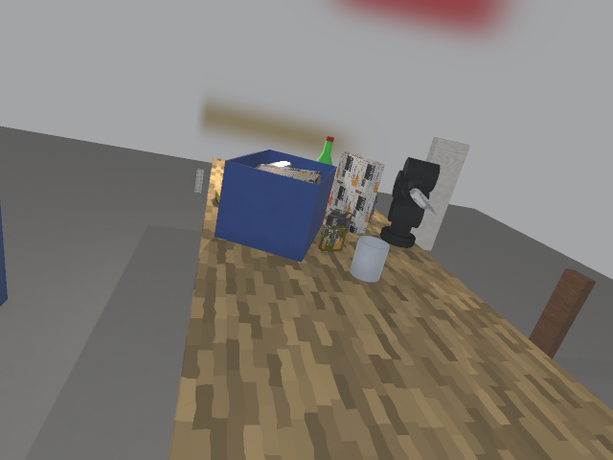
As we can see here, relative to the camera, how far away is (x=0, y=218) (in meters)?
1.572

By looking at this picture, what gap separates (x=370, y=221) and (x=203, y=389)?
110.6 cm

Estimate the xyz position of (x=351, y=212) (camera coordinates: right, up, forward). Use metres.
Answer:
(0.165, 0.066, 1.313)

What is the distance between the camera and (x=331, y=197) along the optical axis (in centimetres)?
140.8

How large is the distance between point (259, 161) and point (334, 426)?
0.893 metres

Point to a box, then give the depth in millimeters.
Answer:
[355,189], 1290 millimeters

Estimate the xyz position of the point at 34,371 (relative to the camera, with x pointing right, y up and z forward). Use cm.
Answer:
(-106.7, -55.3, 139.0)

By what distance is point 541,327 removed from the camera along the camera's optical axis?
2.201m

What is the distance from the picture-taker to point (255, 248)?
994mm

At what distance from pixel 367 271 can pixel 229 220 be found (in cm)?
40.2

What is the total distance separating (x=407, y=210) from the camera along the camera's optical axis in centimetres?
125.0

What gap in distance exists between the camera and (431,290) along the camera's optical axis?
994mm

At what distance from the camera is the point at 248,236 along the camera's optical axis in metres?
0.987

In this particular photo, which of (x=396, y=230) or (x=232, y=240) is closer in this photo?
(x=232, y=240)

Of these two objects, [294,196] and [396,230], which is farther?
[396,230]

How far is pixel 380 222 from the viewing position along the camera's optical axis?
1.521 m

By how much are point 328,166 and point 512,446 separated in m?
0.939

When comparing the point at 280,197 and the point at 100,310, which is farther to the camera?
the point at 100,310

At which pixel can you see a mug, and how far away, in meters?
(369, 259), 0.935 meters
